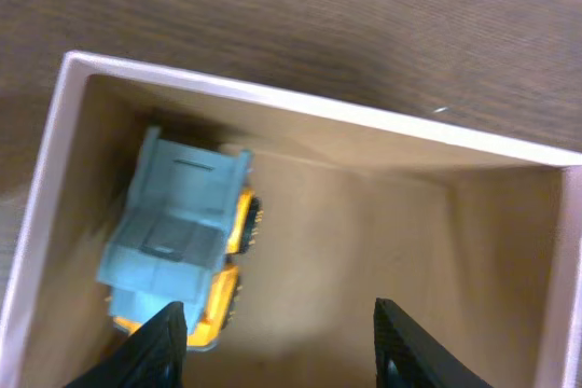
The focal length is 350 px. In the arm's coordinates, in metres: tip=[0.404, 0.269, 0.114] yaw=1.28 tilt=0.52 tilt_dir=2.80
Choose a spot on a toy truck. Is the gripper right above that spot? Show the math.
Toy truck: pixel (192, 210)
Where the gripper would land: (264, 267)
Error right in the picture ≈ -0.033 m
Error up in the picture ≈ 0.032 m
Picture right, in the arm's axes = (cos(yaw), sin(yaw)) = (cos(1.28), sin(1.28)) = (0.287, 0.958)
Picture up, in the arm's axes = (-sin(yaw), cos(yaw)) = (-0.958, 0.287)
Move = error right * picture right + error up * picture up = -0.033 * (0.287, 0.958) + 0.032 * (-0.958, 0.287) = (-0.040, -0.022) m
New position = tip + move = (0.404, 0.269) + (-0.040, -0.022) = (0.364, 0.247) m
Length of the move = sqrt((-0.040)^2 + (-0.022)^2) = 0.046 m
Lined up (within 0.02 m)? 0.046 >= 0.02, so no
